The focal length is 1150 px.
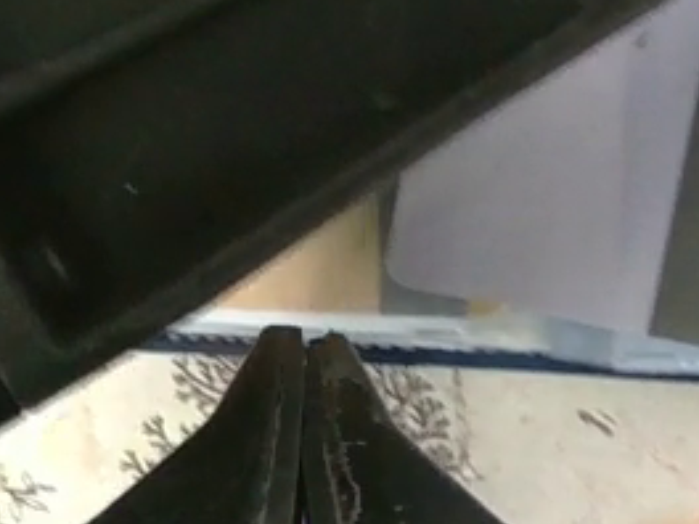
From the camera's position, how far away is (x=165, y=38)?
0.106 meters

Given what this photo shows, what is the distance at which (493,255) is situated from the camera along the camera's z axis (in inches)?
6.18

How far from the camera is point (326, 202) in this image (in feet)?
0.352

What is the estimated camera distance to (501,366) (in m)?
0.168

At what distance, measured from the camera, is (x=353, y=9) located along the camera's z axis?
0.113m

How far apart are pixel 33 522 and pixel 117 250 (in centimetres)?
9.6

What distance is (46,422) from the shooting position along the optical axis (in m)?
0.184

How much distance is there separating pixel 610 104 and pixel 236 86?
2.44 inches

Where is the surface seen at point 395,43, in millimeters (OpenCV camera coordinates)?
(5, -22, 114)

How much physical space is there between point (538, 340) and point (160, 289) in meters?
0.081

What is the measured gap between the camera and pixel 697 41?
15.1cm

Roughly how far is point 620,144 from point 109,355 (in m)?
0.083

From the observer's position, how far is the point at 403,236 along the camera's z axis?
159mm

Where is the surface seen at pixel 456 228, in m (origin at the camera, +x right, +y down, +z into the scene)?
(0.015, -0.005, 0.158)

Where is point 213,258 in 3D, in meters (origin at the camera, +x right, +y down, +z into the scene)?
(-0.012, 0.000, 0.101)

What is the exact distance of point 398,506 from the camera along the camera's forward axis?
8.9 centimetres
